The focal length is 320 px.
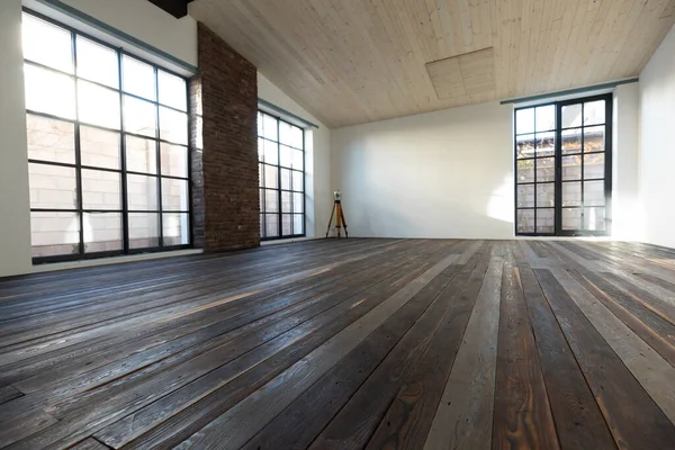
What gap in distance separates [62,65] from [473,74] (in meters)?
5.73

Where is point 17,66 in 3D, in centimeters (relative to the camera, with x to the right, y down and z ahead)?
(-292, -144, 292)

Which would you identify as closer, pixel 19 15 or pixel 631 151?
pixel 19 15

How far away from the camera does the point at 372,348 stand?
115 cm

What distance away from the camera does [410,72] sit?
18.2ft

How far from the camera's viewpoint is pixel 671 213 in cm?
430

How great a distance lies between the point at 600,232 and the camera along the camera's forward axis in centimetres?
600

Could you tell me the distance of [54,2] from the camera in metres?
3.16

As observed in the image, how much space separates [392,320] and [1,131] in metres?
3.71

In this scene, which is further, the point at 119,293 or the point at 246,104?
the point at 246,104

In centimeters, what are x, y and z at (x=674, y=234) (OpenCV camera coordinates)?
(438, 12, 416)

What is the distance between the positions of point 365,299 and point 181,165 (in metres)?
3.97

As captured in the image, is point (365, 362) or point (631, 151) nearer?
point (365, 362)

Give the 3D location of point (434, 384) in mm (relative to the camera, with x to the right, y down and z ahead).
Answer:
(272, 445, 895)

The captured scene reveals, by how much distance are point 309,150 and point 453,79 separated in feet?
11.0

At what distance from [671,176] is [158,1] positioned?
7.09 m

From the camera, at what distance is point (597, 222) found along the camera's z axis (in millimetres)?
6020

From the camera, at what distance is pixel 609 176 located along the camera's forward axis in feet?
19.5

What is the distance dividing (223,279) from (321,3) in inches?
148

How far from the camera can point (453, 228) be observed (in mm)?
6828

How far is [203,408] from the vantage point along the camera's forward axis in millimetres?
796

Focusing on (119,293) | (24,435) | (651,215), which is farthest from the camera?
(651,215)

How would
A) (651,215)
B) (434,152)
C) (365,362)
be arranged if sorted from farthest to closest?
(434,152), (651,215), (365,362)
